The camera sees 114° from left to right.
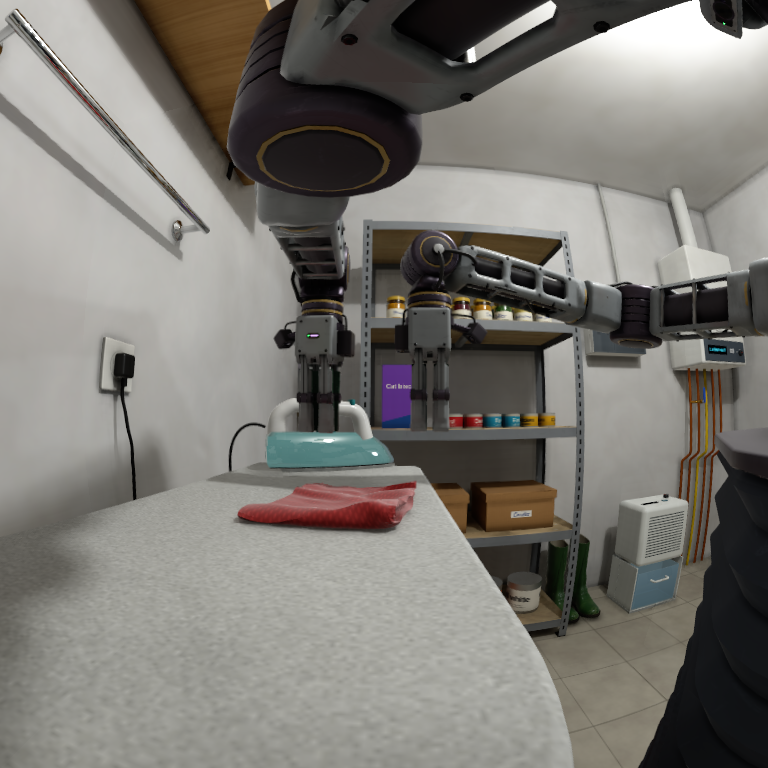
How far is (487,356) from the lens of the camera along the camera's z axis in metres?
1.890

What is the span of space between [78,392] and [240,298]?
720mm

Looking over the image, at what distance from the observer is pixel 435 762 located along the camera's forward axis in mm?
73

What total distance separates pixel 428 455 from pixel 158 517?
5.266 ft

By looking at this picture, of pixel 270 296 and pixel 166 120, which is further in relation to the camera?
pixel 270 296

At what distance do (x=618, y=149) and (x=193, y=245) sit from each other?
217.9cm

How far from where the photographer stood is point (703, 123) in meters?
1.167

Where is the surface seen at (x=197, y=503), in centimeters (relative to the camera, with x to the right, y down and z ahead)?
(-21.8, 14.0, 39.9)

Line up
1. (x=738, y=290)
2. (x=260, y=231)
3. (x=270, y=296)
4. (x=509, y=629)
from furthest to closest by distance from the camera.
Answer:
1. (x=270, y=296)
2. (x=260, y=231)
3. (x=738, y=290)
4. (x=509, y=629)

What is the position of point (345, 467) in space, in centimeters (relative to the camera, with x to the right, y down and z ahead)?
(-7.8, 16.8, 75.9)

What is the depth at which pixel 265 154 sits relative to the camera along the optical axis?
0.160m

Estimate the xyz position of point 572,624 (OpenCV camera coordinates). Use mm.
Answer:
(880, 1123, 1400)

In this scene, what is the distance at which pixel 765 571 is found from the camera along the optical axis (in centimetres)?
8.8

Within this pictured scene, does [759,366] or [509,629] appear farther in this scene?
[759,366]

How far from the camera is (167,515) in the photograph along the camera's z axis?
333mm

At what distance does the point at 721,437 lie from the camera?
20.1 cm

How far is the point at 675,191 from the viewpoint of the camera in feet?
5.876

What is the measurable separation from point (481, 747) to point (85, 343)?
0.638 meters

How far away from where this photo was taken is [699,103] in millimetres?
1052

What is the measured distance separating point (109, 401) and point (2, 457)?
237 millimetres

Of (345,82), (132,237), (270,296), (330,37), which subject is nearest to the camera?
(330,37)

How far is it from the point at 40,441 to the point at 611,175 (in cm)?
275.0

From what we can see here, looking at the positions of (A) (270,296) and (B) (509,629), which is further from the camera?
(A) (270,296)
